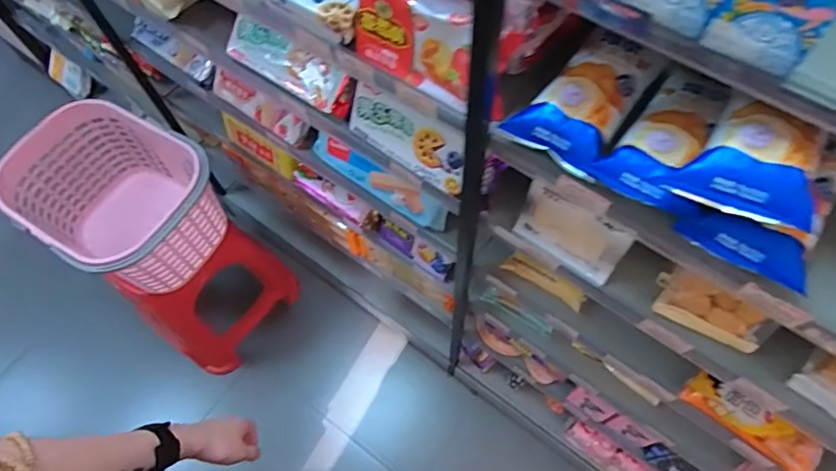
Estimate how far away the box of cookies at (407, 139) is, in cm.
74.3
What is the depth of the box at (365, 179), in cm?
91.9
